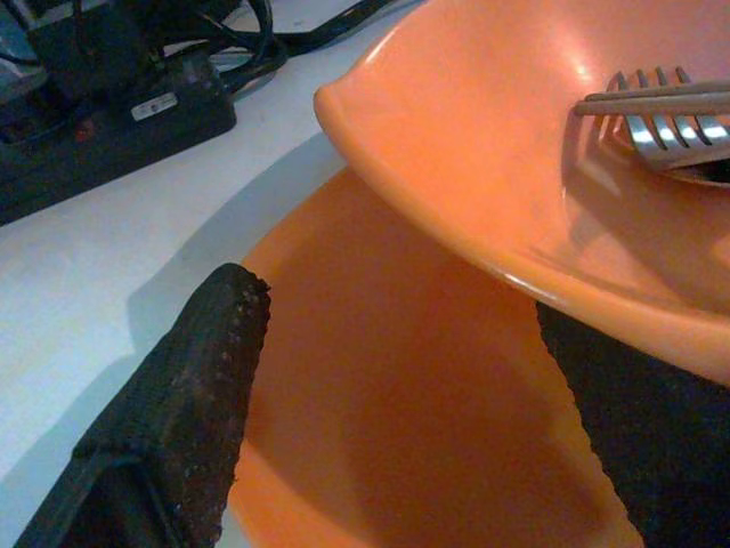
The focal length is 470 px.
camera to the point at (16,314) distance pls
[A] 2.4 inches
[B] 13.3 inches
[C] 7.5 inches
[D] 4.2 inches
[C] 7.5 inches
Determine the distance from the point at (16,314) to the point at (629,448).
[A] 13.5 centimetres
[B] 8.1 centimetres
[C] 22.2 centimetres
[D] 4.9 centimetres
[C] 22.2 centimetres
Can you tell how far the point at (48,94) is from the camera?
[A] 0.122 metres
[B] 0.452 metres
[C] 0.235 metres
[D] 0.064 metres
[C] 0.235 metres
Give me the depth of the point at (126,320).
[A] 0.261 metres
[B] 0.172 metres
[B] 0.172 metres
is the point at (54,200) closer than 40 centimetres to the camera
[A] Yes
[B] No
[A] Yes
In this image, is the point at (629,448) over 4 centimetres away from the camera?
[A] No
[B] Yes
[B] Yes
